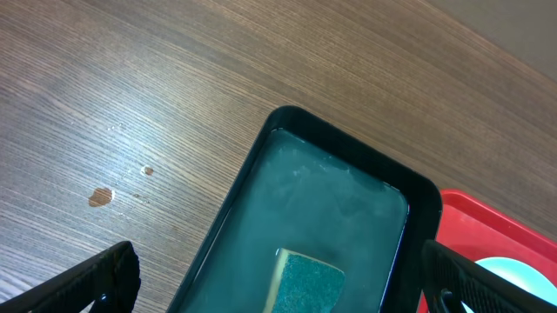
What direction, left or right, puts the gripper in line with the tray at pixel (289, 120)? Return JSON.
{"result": "right"}
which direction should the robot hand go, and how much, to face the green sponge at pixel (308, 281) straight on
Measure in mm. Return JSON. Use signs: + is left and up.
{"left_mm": -25, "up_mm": -120}
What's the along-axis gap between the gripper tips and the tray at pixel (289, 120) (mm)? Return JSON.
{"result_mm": 187}
